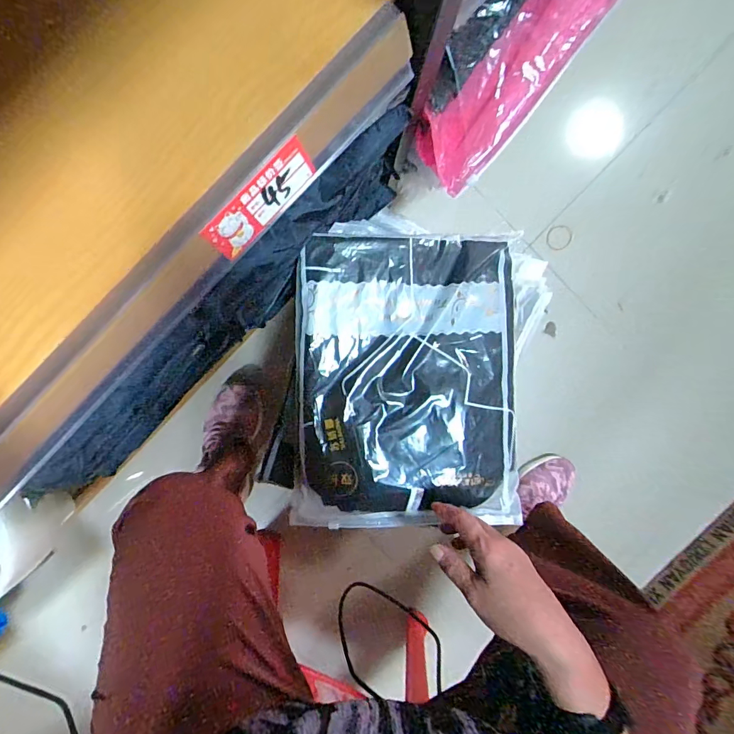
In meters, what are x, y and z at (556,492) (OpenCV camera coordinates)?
(0.346, 0.230, 0.779)

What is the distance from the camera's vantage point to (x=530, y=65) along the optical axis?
41.6cm

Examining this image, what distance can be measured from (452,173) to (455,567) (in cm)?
39.0

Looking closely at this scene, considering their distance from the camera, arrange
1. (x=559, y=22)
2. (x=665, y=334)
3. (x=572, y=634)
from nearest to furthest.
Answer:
(x=572, y=634)
(x=559, y=22)
(x=665, y=334)

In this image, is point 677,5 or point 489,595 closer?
point 489,595

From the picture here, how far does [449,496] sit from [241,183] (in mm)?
377

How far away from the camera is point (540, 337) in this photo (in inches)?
31.87

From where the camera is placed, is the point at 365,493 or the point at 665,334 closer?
the point at 365,493

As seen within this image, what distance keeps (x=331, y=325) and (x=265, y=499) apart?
47.9cm

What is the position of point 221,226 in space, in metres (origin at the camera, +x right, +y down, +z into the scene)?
(-0.097, -0.094, 0.285)

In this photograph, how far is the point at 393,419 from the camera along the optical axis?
0.485 m

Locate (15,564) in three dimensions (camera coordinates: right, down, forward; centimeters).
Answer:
(-43.8, 24.6, 53.2)

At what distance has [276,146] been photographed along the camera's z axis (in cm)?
27.3

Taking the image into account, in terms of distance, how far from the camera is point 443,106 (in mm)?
433

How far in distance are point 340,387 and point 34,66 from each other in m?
0.354

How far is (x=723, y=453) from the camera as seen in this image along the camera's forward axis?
0.627 m

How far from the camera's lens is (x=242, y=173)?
274 millimetres

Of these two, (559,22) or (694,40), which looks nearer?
(559,22)

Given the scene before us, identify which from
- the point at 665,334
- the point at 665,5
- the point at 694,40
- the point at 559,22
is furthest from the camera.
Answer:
the point at 665,5

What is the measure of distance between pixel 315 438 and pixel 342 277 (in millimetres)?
185

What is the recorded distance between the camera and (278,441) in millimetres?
525

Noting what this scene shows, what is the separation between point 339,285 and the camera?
0.477 meters

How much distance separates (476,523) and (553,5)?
48.5 cm
